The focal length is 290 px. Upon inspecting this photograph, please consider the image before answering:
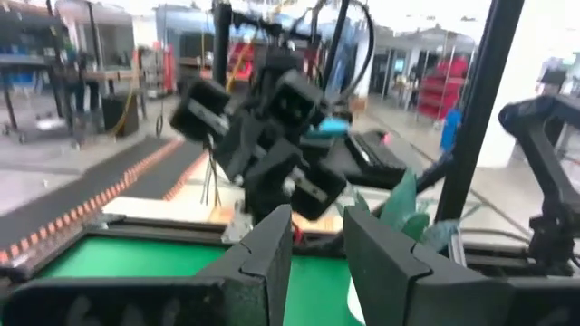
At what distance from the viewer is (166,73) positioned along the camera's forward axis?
5.014 meters

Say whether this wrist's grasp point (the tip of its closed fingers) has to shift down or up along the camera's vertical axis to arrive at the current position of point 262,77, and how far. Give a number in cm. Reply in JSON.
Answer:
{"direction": "up", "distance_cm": 12.6}

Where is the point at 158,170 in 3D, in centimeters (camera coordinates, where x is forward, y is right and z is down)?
(310.5, -142.7, 5.2)

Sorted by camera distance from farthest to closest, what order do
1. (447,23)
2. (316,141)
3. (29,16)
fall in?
(447,23), (29,16), (316,141)

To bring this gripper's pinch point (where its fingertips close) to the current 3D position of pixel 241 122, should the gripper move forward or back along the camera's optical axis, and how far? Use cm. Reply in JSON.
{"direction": "forward", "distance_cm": 17.6}

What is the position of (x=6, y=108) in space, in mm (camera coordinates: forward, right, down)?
(3668, -3603, -726)

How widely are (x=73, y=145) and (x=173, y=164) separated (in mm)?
1417

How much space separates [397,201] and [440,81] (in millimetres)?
4794

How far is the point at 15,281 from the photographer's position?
459 mm

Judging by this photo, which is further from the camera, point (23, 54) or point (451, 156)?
point (23, 54)

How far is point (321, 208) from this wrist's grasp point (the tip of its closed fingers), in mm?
203

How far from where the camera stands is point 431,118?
4703mm

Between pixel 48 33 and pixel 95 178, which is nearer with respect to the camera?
pixel 95 178

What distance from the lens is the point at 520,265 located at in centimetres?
60.1

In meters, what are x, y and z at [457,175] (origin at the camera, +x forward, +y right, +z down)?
(0.517, 0.292, 0.017)

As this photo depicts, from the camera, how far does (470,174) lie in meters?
0.513

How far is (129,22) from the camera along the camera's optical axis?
4.575 meters

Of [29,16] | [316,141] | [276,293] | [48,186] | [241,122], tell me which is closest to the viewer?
[276,293]

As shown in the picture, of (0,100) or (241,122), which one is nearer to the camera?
(241,122)

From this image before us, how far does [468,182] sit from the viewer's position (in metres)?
0.517

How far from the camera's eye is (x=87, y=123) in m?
4.072

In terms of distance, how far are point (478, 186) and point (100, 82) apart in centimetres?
512.2

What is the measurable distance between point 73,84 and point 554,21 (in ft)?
19.273

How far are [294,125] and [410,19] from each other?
16.559 ft

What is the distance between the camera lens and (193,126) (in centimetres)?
30.3

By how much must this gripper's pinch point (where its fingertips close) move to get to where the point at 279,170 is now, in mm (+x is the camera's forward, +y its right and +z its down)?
(168, -22, -14)

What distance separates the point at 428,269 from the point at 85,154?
408.4 cm
